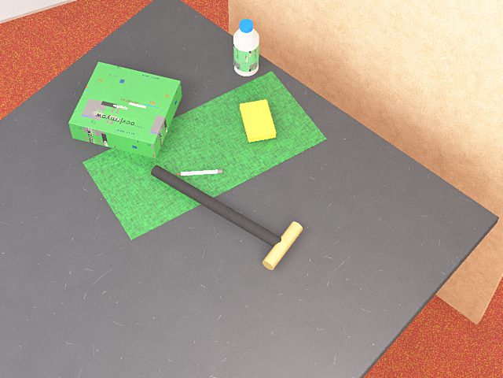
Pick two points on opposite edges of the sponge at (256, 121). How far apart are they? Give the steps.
Physical span ≈ 6.3 cm
Edges: (244, 125), (271, 118)
Apparent span = √((271 - 244)² + (125 - 118)²) = 28 px
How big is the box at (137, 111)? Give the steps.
Physical span ≈ 20.2 cm
Edges: (81, 98), (171, 120)
Apparent span = √((171 - 81)² + (120 - 98)²) = 93 px
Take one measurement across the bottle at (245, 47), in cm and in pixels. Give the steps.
Physical span ≈ 5.4 cm
Edges: (233, 47), (258, 47)
Apparent span = 258 - 233 = 25 px
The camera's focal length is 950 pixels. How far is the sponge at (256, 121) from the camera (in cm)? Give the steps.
Depth = focal length × physical span / apparent span = 950 × 6.3 / 28 = 213.8 cm
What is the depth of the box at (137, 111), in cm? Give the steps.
Depth = focal length × physical span / apparent span = 950 × 20.2 / 93 = 206.3 cm
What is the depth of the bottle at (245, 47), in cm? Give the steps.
Depth = focal length × physical span / apparent span = 950 × 5.4 / 25 = 205.2 cm
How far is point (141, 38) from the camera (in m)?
2.251
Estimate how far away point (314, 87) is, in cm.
261.1
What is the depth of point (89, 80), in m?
2.108
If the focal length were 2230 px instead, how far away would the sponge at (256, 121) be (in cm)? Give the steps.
Depth = focal length × physical span / apparent span = 2230 × 6.3 / 28 = 501.8 cm
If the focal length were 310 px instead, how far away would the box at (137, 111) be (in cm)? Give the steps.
Depth = focal length × physical span / apparent span = 310 × 20.2 / 93 = 67.3 cm
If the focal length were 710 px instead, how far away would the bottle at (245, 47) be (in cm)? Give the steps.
Depth = focal length × physical span / apparent span = 710 × 5.4 / 25 = 153.4 cm
